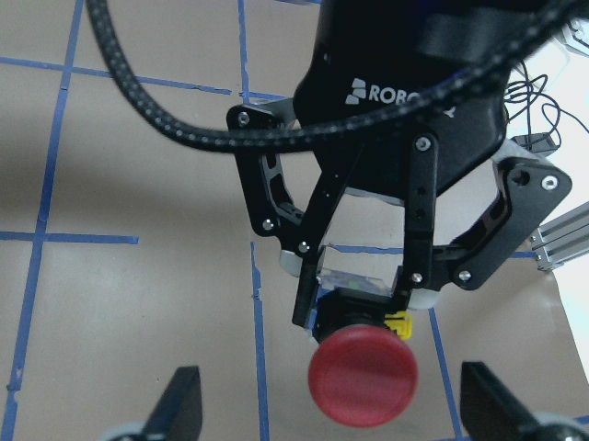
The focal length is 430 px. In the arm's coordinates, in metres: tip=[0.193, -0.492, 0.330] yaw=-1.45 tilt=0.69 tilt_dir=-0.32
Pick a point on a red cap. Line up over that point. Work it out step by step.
Red cap: pixel (362, 372)
Going straight down, the gripper lands at: (327, 374)
Error right in the image ≈ 0.008 m
Error up in the image ≈ -0.001 m
Image right, in the arm's axes = (cos(yaw), sin(yaw)) = (cos(-1.45), sin(-1.45)) = (0.121, -0.993)
Image up, in the arm's axes = (-sin(yaw), cos(yaw)) = (0.993, 0.121)
Move = error right × image right + error up × image up = 0.008 × (0.121, -0.993) + (-0.001) × (0.993, 0.121) = (0.000, -0.008) m
Goal = tip + move = (0.193, -0.492) + (0.000, -0.008) = (0.193, -0.500) m
Distance to move = √(0.000² + (-0.008)²) = 0.008 m
Lined up before the move (within 0.02 m)? 0.008 < 0.02, so yes
